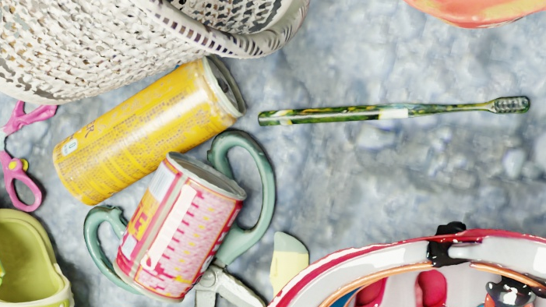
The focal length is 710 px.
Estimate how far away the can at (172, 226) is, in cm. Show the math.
Edges: (210, 165), (140, 291)
Physical size ≈ 10.4 cm
Size in the image = √((210 - 140)² + (291 - 165)²) = 144 px
Depth = focal length × physical size / size in the image = 710 × 10.4 / 144 = 51.3 cm
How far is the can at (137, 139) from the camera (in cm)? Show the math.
Edges: (61, 183), (233, 79)
Physical size ≈ 15.3 cm
Size in the image = √((233 - 61)² + (183 - 79)²) = 201 px
Depth = focal length × physical size / size in the image = 710 × 15.3 / 201 = 54.0 cm
